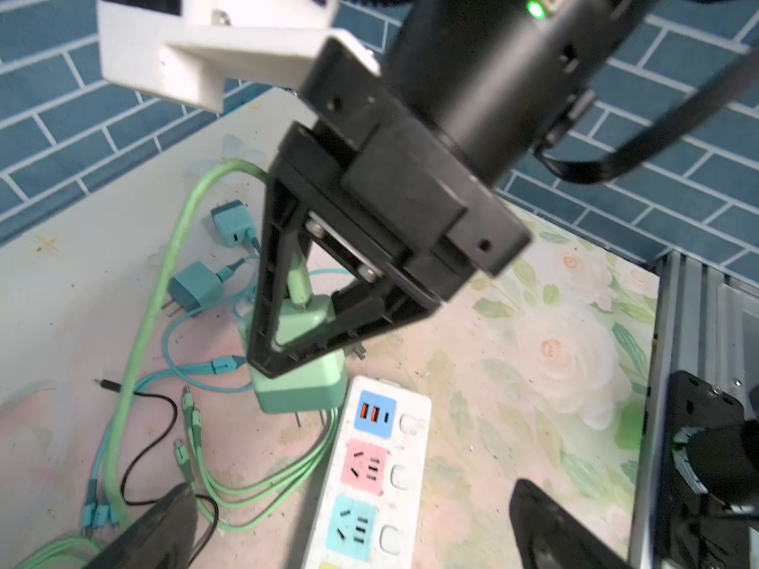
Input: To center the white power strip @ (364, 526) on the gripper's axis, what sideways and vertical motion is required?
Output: right: 1.3 cm, then down: 16.3 cm
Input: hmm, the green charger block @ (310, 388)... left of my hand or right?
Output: left
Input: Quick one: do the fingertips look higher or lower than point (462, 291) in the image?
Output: lower
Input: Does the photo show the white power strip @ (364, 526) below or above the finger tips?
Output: below
